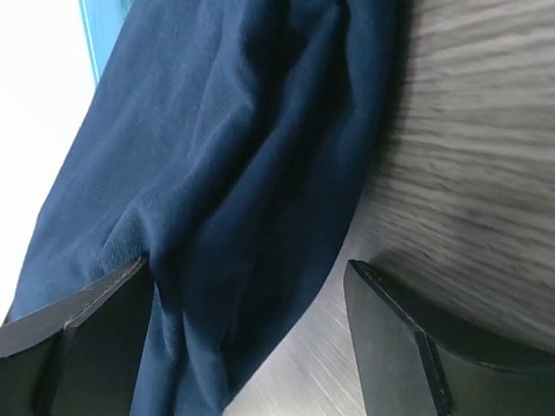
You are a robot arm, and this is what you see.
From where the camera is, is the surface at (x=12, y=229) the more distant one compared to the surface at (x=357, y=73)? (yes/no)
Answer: yes
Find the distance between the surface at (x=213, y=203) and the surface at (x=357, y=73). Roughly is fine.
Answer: 5 cm
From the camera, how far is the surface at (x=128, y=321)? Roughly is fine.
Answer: 12 cm
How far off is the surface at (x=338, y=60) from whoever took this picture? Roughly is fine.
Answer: 11 cm
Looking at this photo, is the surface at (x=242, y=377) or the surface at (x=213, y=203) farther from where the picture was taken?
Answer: the surface at (x=242, y=377)
